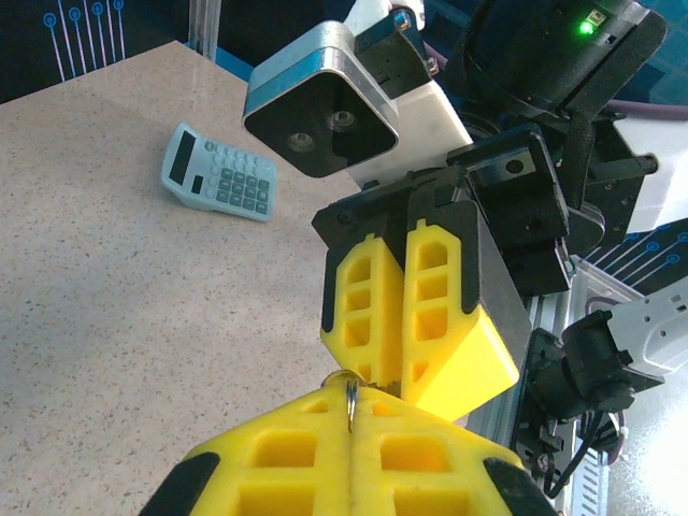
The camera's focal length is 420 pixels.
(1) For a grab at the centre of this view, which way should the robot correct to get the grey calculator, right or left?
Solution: Left.
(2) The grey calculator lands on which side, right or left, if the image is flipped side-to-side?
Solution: Right.
